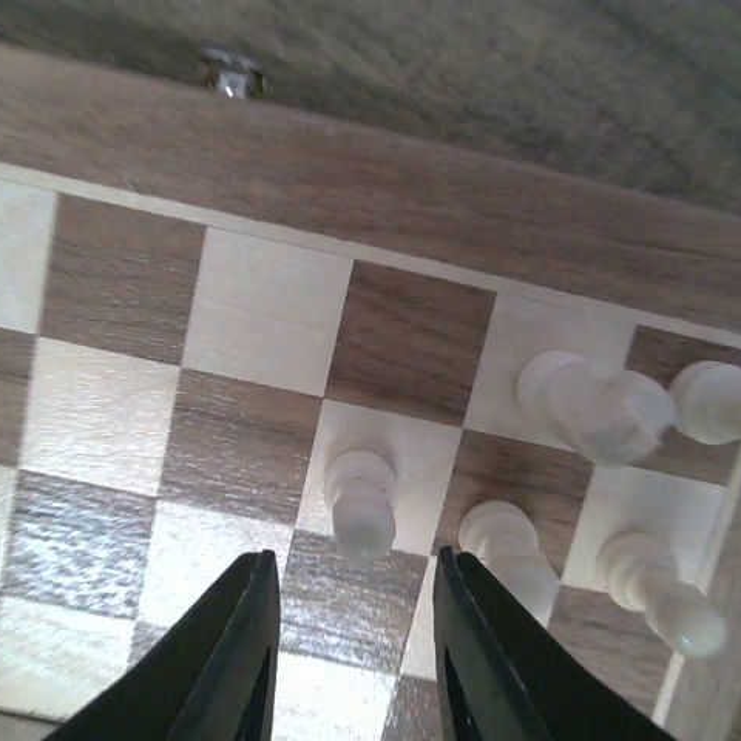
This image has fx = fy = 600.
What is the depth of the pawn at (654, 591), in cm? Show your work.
Physical size: about 2.9 cm
Endpoints: (614, 539), (705, 656)
Apparent size = sqrt((705 - 614)^2 + (656 - 539)^2) = 148 px
Depth = focal length * physical size / apparent size = 600 * 2.9 / 148 = 11.8 cm
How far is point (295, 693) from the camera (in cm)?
13.9
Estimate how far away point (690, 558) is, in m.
0.135
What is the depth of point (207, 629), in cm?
6.6
